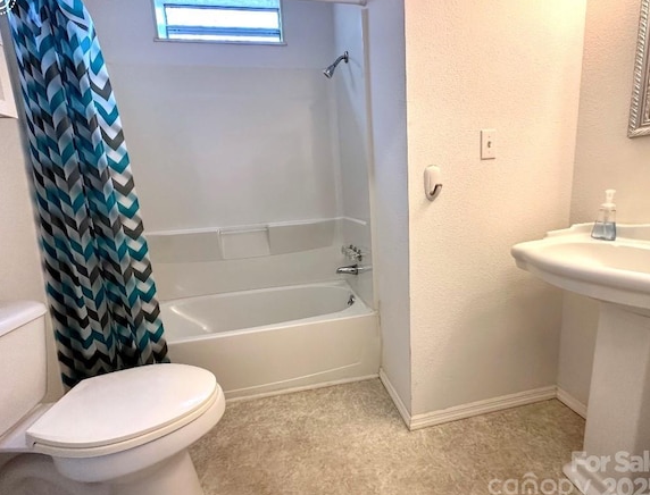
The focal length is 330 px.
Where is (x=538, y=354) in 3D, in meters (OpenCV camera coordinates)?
(0.96, 0.48, 1.48)

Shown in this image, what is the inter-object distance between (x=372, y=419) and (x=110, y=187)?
4.79 feet

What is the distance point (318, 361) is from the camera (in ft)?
5.54

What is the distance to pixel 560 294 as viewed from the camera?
1445mm

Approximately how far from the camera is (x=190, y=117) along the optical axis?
2.00 m

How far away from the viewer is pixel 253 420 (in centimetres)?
151

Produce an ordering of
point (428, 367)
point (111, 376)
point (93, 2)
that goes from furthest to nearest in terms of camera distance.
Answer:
point (93, 2) → point (428, 367) → point (111, 376)

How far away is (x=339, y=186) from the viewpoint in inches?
89.8

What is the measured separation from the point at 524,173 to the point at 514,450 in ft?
3.55

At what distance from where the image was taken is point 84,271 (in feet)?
4.16

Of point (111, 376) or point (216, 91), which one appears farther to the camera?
point (216, 91)

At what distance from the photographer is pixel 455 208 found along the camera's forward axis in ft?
4.10

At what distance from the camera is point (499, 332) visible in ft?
4.62

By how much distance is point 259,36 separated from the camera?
6.73ft

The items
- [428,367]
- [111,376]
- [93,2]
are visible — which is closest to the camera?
[111,376]

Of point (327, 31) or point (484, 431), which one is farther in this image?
point (327, 31)

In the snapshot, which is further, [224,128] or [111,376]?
[224,128]

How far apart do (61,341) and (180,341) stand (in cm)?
45

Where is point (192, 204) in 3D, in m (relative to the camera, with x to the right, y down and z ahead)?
(-0.86, -0.28, 2.10)

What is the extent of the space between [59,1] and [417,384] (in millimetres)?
1963

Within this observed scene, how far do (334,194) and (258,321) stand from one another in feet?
3.31

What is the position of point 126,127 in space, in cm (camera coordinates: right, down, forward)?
(-119, -72, 194)

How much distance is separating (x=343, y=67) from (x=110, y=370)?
6.35 ft
